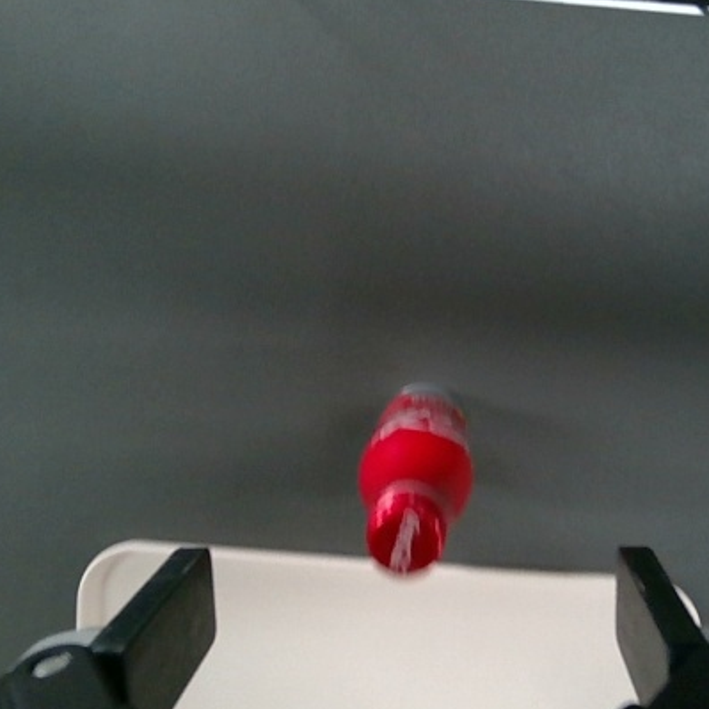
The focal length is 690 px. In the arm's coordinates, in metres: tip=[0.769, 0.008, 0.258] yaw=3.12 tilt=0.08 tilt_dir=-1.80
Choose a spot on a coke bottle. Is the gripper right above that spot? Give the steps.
Coke bottle: at (416, 477)
Where the gripper would land: (425, 425)
Gap right in the image ≈ -0.003 m
Gap up in the image ≈ -0.015 m
Image right, in the arm's axes = (cos(yaw), sin(yaw)) = (cos(3.12), sin(3.12)) = (-1.000, 0.022)
Image up, in the arm's axes = (-sin(yaw), cos(yaw)) = (-0.022, -1.000)
Move = gap right × image right + gap up × image up = -0.003 × (-1.000, 0.022) + (-0.015) × (-0.022, -1.000) = (0.003, 0.015) m
New position = tip + move = (0.769, 0.008) + (0.003, 0.015) = (0.772, 0.023) m
Length of the move = √(0.003² + 0.015²) = 0.015 m
Lined up (within 0.02 m)? 0.015 < 0.02, so yes
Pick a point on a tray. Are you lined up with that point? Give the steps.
Tray: at (514, 661)
Where the gripper would land: (425, 425)
Gap right in the image ≈ 0.050 m
Gap up in the image ≈ -0.170 m
Image right, in the arm's axes = (cos(yaw), sin(yaw)) = (cos(3.12), sin(3.12)) = (-1.000, 0.022)
Image up, in the arm's axes = (-sin(yaw), cos(yaw)) = (-0.022, -1.000)
Move = gap right × image right + gap up × image up = 0.050 × (-1.000, 0.022) + (-0.170) × (-0.022, -1.000) = (-0.046, 0.171) m
New position = tip + move = (0.769, 0.008) + (-0.046, 0.171) = (0.723, 0.179) m
Length of the move = √((-0.046)² + 0.171²) = 0.177 m
Lined up (within 0.02 m)? 0.177 ≥ 0.02, so no
